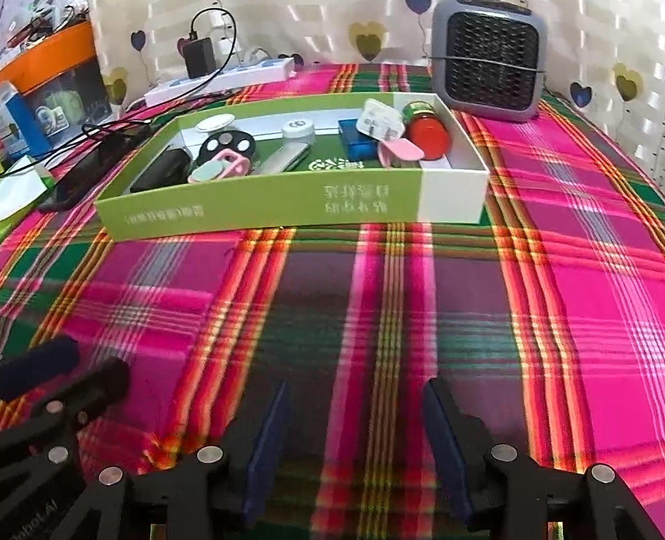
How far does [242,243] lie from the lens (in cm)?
19.4

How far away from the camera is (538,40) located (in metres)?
0.24

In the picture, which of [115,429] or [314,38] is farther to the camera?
[314,38]

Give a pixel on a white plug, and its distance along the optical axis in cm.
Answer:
(381, 121), 23.2 cm

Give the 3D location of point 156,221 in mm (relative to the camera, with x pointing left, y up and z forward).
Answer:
(110, 32, 196)

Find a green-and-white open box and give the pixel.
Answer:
[271,203]

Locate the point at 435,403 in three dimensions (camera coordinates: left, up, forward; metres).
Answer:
(-0.031, -0.040, 0.095)

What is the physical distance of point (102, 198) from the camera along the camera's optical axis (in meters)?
0.19

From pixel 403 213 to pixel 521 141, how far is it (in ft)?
0.62

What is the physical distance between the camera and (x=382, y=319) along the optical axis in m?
0.15

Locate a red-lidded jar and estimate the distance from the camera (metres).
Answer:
(426, 127), 0.227 metres

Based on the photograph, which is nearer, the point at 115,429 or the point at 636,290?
the point at 115,429

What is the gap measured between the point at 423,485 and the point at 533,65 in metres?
0.36

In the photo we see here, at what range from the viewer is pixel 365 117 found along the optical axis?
0.23 m

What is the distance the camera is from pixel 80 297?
17.9 centimetres

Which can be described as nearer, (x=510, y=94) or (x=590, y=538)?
(x=590, y=538)

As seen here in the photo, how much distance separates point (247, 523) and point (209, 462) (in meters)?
0.02

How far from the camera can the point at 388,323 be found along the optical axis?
148 mm

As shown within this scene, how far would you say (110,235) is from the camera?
20.5cm

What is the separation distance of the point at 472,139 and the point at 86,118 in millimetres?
650
